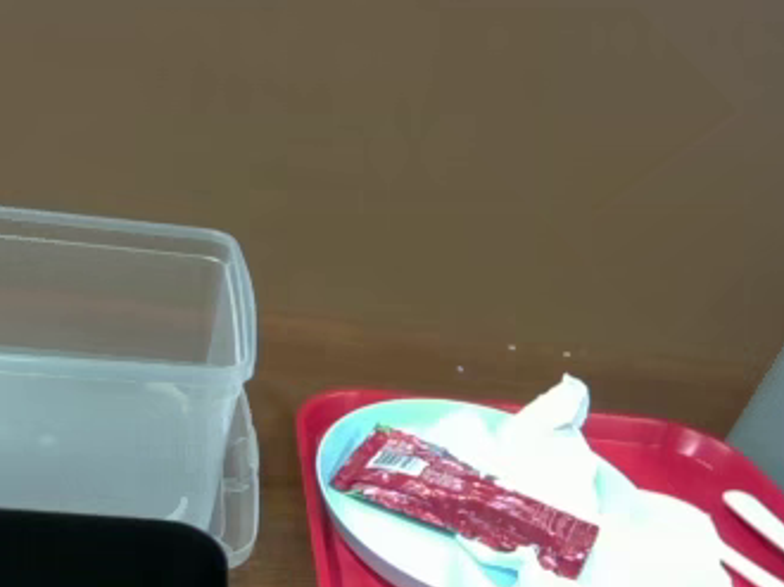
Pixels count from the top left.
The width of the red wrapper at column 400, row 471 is 3.5 cm.
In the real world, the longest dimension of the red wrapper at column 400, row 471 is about 13.3 cm.
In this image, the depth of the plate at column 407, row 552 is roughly 38.3 cm.
